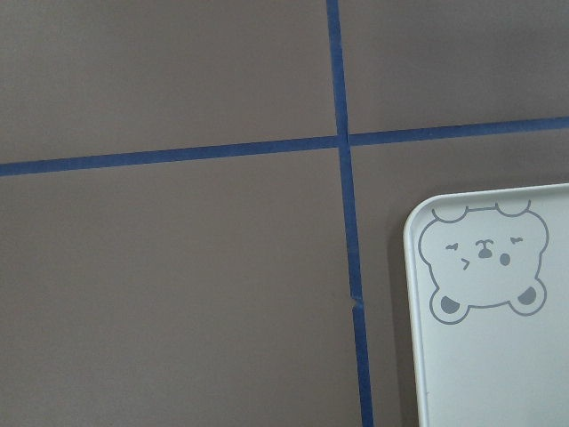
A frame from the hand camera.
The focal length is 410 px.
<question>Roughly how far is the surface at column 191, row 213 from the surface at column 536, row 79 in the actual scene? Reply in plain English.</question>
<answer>Roughly 0.312 m.</answer>
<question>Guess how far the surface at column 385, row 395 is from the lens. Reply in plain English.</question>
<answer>0.349 m.</answer>
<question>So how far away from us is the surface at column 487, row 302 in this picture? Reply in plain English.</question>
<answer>Looks like 0.348 m.</answer>
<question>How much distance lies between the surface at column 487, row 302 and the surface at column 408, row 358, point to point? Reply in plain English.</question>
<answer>Just about 0.082 m.</answer>
